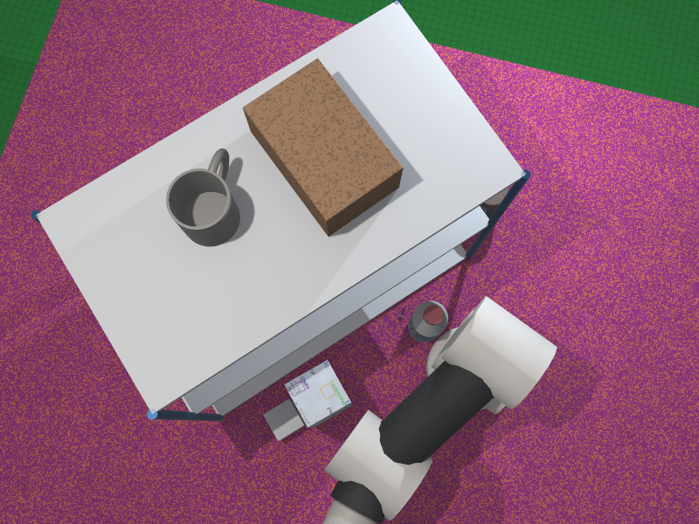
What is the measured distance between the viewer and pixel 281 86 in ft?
2.704

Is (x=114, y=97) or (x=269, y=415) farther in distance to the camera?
(x=114, y=97)

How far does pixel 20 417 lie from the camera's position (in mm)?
1250

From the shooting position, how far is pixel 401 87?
900 millimetres

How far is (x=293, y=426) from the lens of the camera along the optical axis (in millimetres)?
1200

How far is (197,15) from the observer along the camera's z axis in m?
1.408

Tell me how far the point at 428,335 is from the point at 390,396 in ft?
0.476

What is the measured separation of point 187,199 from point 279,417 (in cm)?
48.0

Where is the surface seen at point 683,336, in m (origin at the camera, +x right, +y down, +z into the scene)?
(0.572, 0.128, 1.279)

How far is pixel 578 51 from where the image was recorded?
6.718ft

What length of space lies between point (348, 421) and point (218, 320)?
47.8 centimetres

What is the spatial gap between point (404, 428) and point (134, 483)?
1.619 feet

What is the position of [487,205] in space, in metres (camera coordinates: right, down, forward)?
(0.226, -0.092, 1.221)

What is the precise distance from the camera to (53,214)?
2.842 feet

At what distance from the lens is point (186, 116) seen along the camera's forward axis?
136.5cm

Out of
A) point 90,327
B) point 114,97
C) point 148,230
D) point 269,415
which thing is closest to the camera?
point 148,230

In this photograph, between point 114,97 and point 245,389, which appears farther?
point 114,97

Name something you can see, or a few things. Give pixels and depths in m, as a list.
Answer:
- cube (284, 419): 1.202 m
- box (318, 395): 1.058 m
